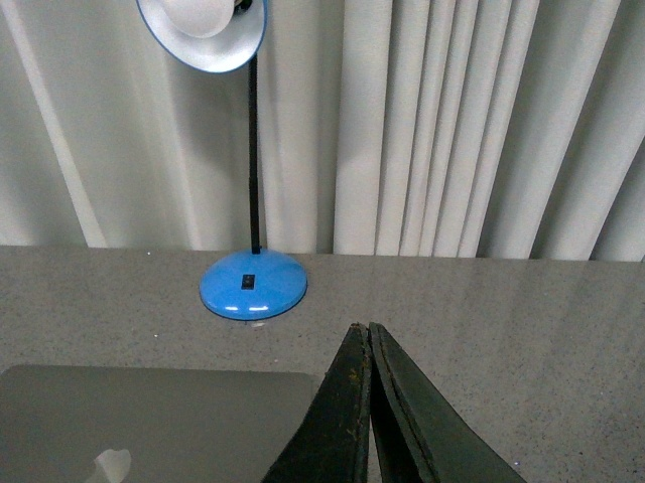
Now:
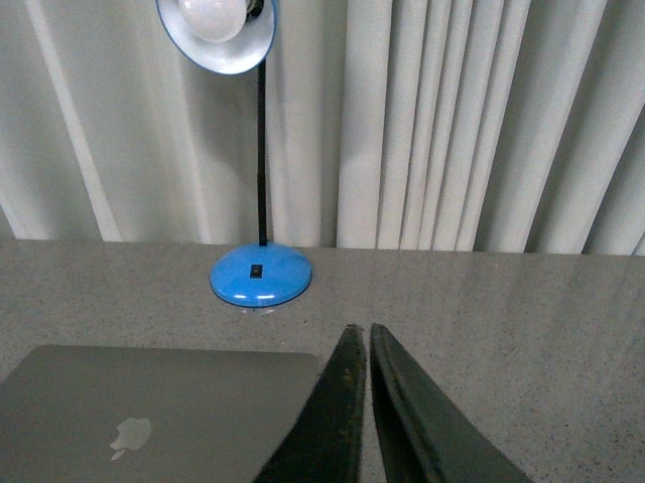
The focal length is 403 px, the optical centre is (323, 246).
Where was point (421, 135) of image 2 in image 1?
[423, 137]
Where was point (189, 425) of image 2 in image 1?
[174, 456]
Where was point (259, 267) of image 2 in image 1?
[251, 277]
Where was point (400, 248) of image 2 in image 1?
[400, 254]
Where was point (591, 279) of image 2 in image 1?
[599, 287]
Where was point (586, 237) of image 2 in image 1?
[594, 243]
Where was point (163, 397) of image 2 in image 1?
[146, 424]
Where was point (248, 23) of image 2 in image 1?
[236, 17]
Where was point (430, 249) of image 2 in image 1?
[432, 255]
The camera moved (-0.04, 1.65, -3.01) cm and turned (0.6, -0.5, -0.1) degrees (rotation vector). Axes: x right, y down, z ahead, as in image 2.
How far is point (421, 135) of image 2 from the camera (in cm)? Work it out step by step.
In image 1: (423, 137)
Lens distortion: small
With the camera's turn undone = (423, 137) rotated by (-0.6, 0.5, 0.1) degrees = (427, 141)
Disparity in x = 427 - 421 = 6 px, too small to triangulate
Depth by eye ≈ 53.1 cm
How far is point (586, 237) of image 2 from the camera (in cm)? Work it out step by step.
In image 1: (594, 243)
Lens distortion: small
With the camera's turn undone = (594, 243) rotated by (-0.6, 0.5, 0.1) degrees = (599, 248)
Disparity in x = 599 - 586 = 13 px
Pixels from centre = 599 - 323 = 276 px
Depth = (focal length · move right - pixels from centre · move ahead) / disparity = (403 · (-0.04) - 276 · (-3.01)) / 13 = (-16.12 - (-830.76)) / 13 = 814.64 / 13 = 62.7 cm
